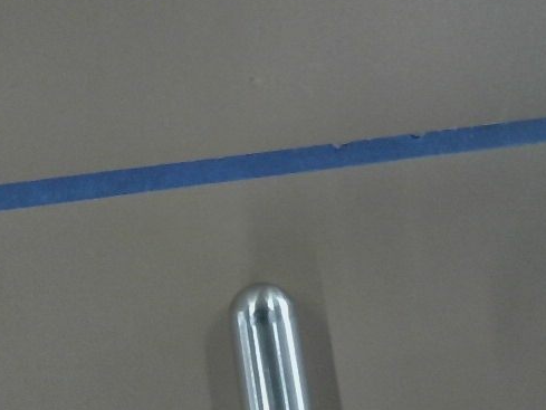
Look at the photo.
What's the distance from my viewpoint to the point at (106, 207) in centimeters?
The point at (106, 207) sits about 19.5 centimetres away.
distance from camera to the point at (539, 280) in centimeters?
Estimated at 20.8 centimetres.
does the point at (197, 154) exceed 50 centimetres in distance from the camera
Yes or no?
no
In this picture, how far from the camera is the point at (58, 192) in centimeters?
Estimated at 19.4 centimetres.
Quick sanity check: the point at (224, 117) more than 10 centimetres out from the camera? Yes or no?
yes
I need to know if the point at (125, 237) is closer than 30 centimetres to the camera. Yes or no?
yes
